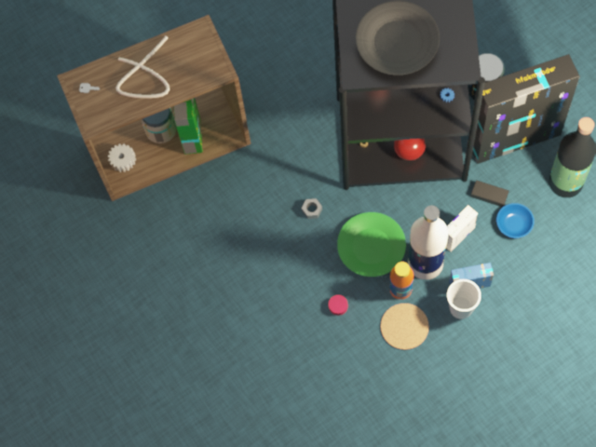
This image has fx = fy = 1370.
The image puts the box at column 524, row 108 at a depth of 9.3 feet.
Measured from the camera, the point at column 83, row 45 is 10.5 feet away.
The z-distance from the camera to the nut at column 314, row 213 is 9.9 feet.
